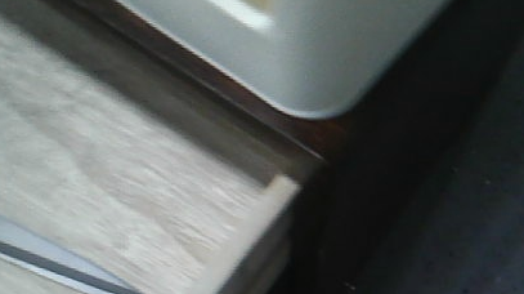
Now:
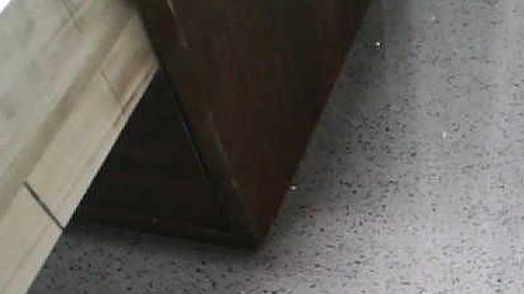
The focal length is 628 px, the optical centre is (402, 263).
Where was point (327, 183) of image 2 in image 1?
[383, 293]
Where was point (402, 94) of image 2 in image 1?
[476, 218]
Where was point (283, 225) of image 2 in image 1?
out of view
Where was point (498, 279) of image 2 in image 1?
out of view
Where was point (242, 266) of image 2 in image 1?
out of view
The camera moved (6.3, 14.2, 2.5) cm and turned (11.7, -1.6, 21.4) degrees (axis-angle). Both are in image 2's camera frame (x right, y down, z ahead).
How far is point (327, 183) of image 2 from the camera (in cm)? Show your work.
Same point in image 1: (383, 293)
Lens distortion: small
Without the rotation = (383, 293) rotated by (-11.7, 1.6, -21.4) degrees = (437, 423)
Shift in y = 423 − 183 = 240 px
Pixels from centre = 423 − 263 = 160 px
Depth = (focal length × move down − pixels from centre × move ahead) / shift = (628 × 14.2 − 160 × 2.5) / 240 = (8917.6 − 400) / 240 = 8517.6 / 240 = 35.5 cm
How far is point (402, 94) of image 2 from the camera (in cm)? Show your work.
Same point in image 1: (476, 218)
Lens distortion: small
Without the rotation = (476, 218) rotated by (-11.7, 1.6, -21.4) degrees = (496, 316)
Shift in y = 316 − 94 = 222 px
Pixels from centre = 316 − 263 = 53 px
Depth = (focal length × move down − pixels from centre × move ahead) / shift = (628 × 14.2 − 53 × 2.5) / 222 = (8917.6 − 132.5) / 222 = 8785.1 / 222 = 39.6 cm
